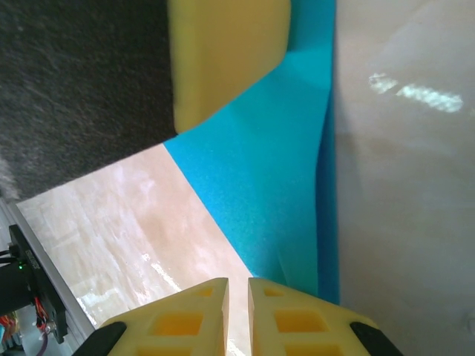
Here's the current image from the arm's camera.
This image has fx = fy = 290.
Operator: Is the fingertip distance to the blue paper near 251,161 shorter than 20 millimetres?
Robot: No
